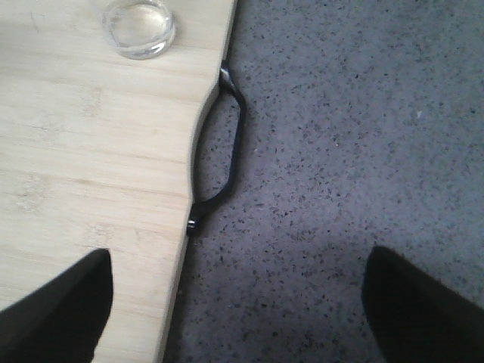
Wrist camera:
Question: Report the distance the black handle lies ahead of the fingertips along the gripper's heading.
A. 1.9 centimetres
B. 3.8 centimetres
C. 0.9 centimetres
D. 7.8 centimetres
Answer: D

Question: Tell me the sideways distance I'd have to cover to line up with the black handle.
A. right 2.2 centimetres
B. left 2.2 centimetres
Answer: B

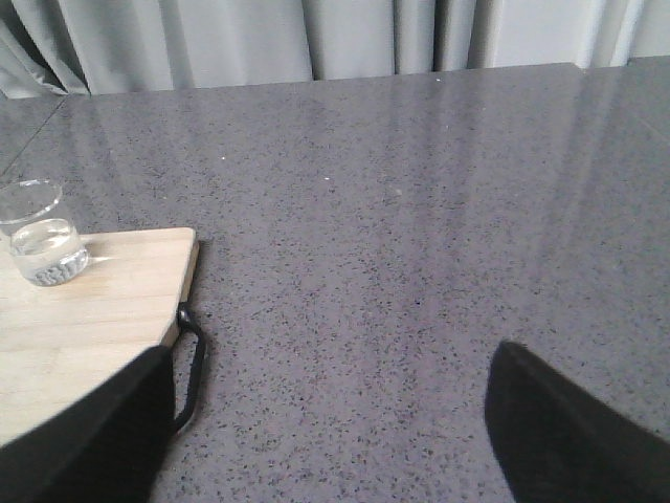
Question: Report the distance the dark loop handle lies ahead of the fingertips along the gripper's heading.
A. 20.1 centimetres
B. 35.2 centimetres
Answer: A

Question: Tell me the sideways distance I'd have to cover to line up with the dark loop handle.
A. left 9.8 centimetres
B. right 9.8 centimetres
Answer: A

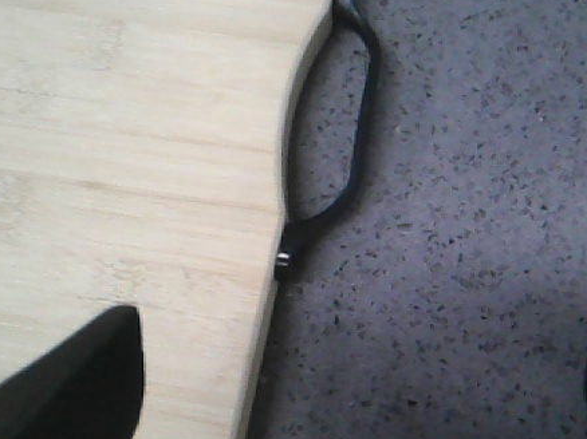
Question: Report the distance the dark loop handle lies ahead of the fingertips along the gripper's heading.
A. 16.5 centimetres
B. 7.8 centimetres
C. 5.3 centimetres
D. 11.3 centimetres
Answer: B

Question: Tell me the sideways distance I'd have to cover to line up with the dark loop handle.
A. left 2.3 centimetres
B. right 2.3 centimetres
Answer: A

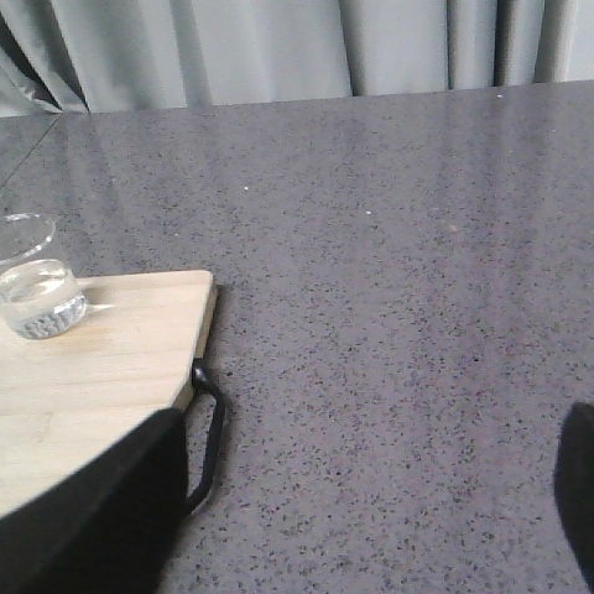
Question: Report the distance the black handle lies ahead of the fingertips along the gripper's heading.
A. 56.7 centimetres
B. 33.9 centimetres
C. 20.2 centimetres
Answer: C

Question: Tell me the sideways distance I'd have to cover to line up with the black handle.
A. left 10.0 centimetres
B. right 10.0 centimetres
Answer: A

